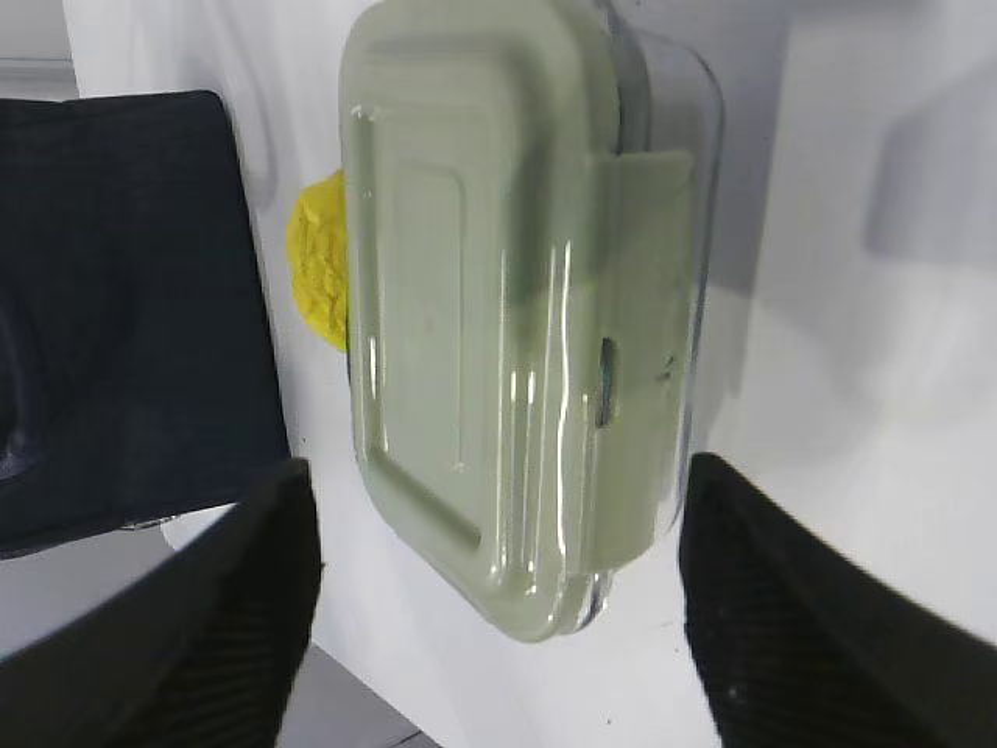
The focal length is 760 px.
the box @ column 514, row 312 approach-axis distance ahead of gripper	0.040 metres.
